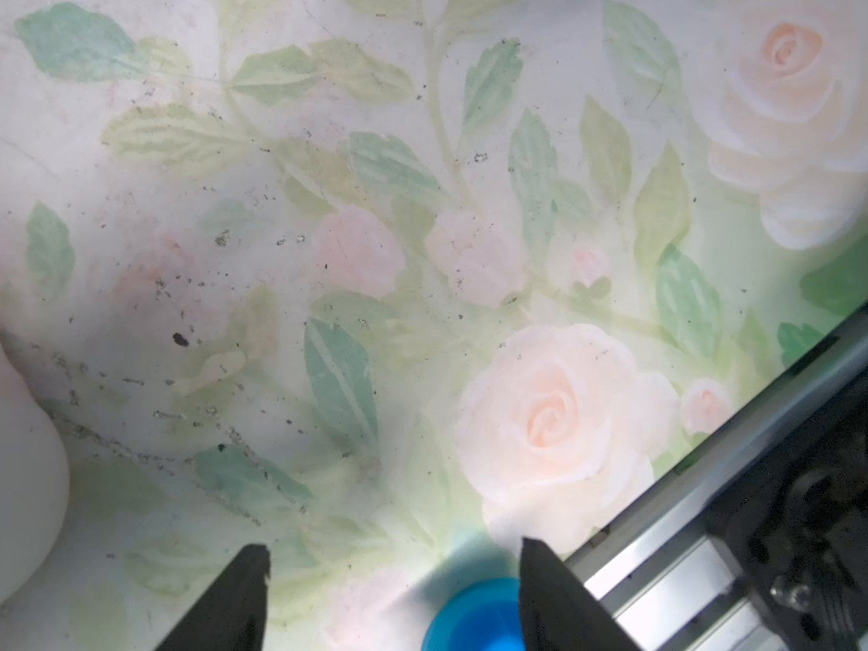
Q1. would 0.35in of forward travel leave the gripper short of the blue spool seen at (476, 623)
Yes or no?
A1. yes

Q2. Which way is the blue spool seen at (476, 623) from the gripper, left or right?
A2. right

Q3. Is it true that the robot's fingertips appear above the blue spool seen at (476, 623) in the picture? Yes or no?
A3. yes

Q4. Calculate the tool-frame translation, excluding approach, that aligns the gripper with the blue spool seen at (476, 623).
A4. right: 1.2in, down: 2.8in

